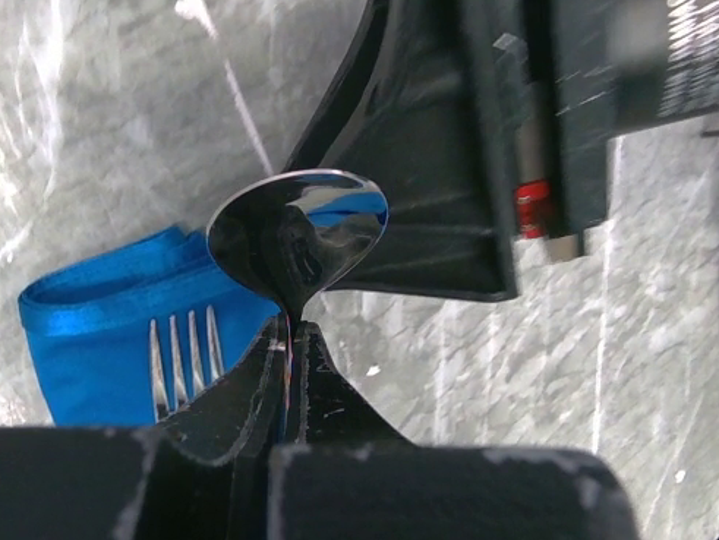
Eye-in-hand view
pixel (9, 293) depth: 7 inches
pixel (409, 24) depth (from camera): 5 inches
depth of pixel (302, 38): 8 inches
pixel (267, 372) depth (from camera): 4 inches
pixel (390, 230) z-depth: 6 inches
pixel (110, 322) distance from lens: 7 inches
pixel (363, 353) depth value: 10 inches
